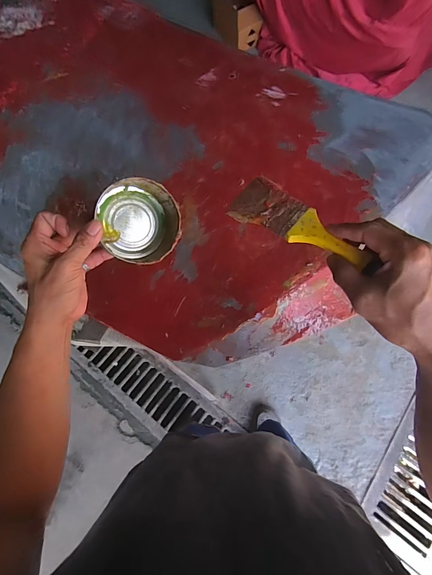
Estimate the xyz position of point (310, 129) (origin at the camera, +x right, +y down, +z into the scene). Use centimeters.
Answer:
(19.6, -32.8, 63.1)

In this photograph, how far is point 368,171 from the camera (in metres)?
0.592

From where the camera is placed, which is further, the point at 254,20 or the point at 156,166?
the point at 254,20

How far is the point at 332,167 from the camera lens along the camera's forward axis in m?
0.590

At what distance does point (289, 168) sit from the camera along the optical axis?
23.01 inches

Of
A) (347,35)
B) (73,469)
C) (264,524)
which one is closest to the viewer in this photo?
(264,524)

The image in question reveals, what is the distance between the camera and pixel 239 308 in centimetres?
49.0

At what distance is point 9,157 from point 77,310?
1.321 feet

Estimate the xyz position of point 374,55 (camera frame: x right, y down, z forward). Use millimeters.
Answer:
(934, -1370, 1792)

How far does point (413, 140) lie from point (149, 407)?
4.286 feet

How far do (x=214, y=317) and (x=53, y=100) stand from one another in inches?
21.77

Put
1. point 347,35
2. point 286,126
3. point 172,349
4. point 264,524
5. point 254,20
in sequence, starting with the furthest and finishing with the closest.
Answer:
point 254,20 → point 347,35 → point 286,126 → point 172,349 → point 264,524

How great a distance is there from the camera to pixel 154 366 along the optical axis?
1.391 meters

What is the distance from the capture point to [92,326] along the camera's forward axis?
50.7cm

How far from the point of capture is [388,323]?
268mm

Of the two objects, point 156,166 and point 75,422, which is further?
point 75,422

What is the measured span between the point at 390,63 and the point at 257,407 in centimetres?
208.4

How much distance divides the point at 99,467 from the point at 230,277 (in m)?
1.176

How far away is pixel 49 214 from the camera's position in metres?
0.351

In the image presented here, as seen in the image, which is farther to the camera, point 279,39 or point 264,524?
point 279,39

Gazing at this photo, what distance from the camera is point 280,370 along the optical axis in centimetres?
136.0

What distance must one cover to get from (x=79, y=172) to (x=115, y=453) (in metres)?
1.168

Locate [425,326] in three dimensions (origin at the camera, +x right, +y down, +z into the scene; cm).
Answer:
(17.7, 3.3, 25.6)
